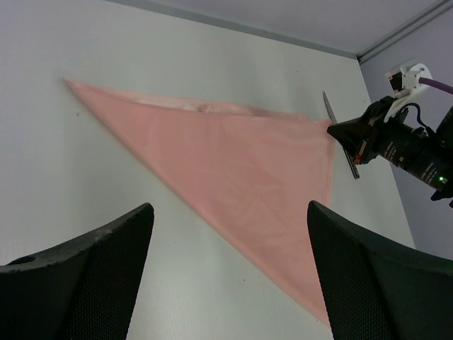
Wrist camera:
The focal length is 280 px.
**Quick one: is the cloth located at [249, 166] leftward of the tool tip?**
no

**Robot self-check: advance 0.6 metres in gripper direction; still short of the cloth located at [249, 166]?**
no

